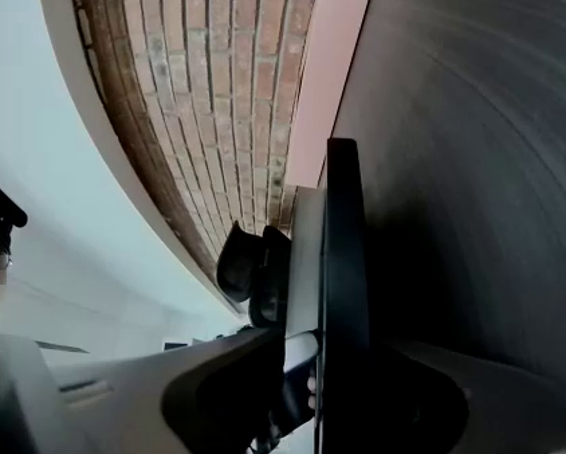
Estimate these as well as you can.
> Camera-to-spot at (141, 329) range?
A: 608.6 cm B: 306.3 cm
B
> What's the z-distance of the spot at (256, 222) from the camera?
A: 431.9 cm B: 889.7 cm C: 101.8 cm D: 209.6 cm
C
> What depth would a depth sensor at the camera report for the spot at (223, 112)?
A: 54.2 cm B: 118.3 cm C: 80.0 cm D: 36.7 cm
A
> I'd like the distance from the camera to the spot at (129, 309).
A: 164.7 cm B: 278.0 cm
B
